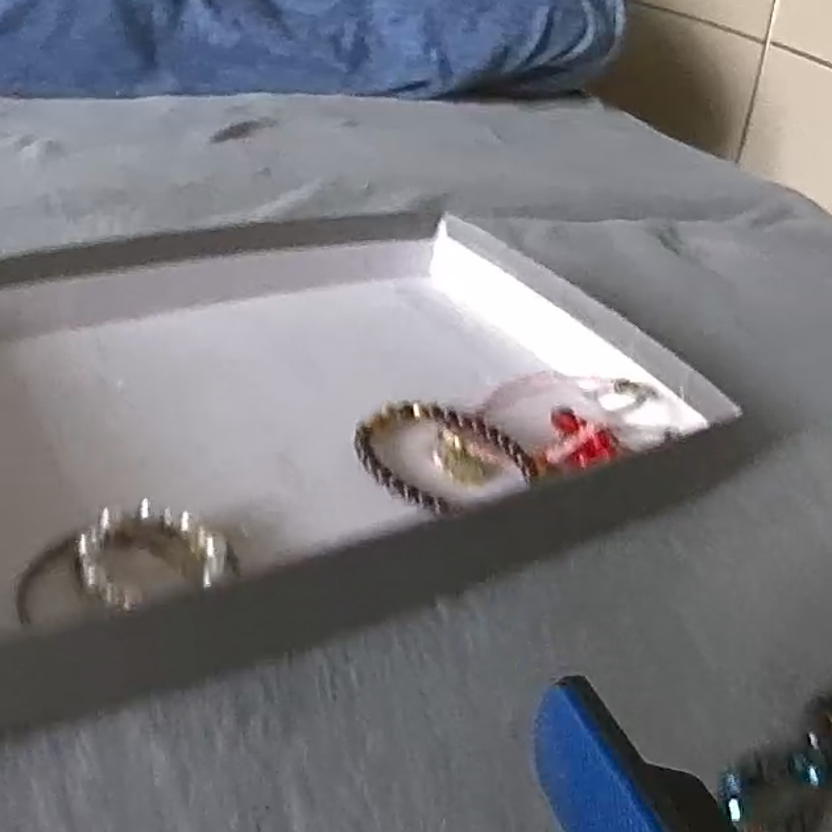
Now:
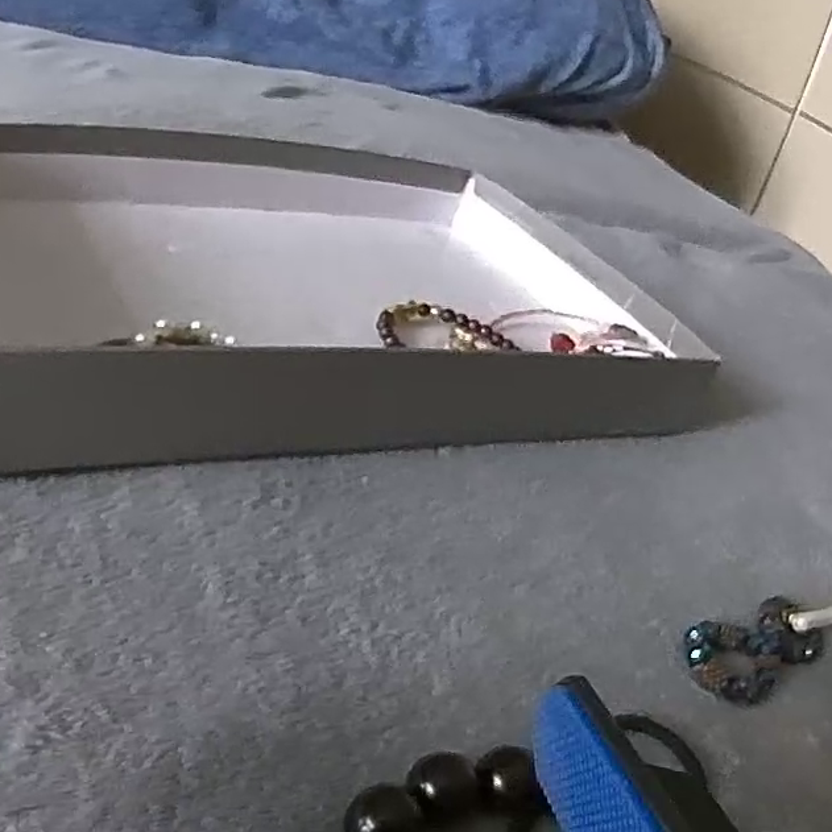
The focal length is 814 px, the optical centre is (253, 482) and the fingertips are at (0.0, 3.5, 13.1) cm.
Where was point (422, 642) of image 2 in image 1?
out of view
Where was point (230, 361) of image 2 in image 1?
[178, 605]
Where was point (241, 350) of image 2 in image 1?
[191, 576]
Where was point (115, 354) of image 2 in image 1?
[43, 627]
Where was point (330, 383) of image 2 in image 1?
[298, 586]
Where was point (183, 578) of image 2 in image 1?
out of view
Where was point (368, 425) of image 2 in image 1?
[348, 611]
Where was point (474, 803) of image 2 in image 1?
out of view
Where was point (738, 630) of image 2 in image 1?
[780, 756]
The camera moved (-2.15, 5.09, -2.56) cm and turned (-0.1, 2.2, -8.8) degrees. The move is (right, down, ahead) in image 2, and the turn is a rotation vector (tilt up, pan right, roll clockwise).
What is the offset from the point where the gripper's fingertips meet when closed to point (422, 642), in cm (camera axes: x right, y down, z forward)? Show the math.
Same point in image 1: out of view, so can't triangulate
Estimated depth: about 18.3 cm
Right of the camera = (x - centre x) * depth / focal length = (422 - 253) * 18.3 / 814 = 3.8 cm
Down from the camera = (y - centre y) * depth / focal length = (642 - 482) * 18.3 / 814 = 3.6 cm
Offset = (right, down, depth) - fingertips = (3.8, 3.6, 18.3) - (0.0, 3.5, 13.1) = (3.8, 0.1, 5.2) cm
Between the fingers? no
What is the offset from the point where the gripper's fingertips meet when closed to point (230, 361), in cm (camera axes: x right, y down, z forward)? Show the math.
Same point in image 1: (178, 605)
Lens distortion: small
Corrected for the turn = (178, 605) rotated by (0.1, -2.2, 8.8) degrees = (129, 589)
Disparity in y = 589 - 361 = 228 px
Pixels from centre = 589 - 482 = 107 px
Depth = (focal length * move down - pixels from centre * move ahead) / disparity = (814 * 5.09 - 107 * (-2.56)) / 228 = (4143.26 - (-273.92)) / 228 = 4417.18 / 228 = 19.4 cm
Right of the camera = (x - centre x) * depth / focal length = (230 - 253) * 19.4 / 814 = -0.5 cm
Down from the camera = (y - centre y) * depth / focal length = (361 - 482) * 19.4 / 814 = -2.9 cm
Offset = (right, down, depth) - fingertips = (-0.5, -2.9, 19.4) - (0.0, 3.5, 13.1) = (-0.5, -6.4, 6.3) cm
Between the fingers? no
